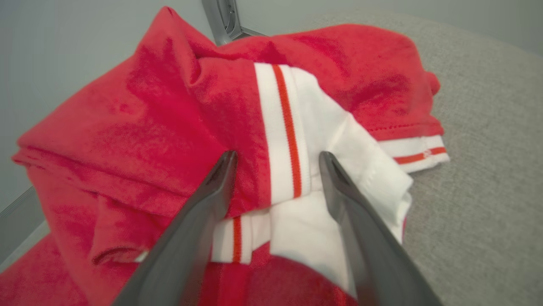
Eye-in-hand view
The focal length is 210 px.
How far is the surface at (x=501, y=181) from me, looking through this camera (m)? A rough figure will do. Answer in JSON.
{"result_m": 0.10}
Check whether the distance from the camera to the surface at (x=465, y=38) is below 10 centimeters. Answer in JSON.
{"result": false}
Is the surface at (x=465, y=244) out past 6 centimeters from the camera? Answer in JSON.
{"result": true}
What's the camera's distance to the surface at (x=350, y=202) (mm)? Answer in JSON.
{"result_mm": 78}
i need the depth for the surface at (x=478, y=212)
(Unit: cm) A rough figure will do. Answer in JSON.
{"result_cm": 10}
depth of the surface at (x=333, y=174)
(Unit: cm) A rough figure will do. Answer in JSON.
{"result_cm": 9}
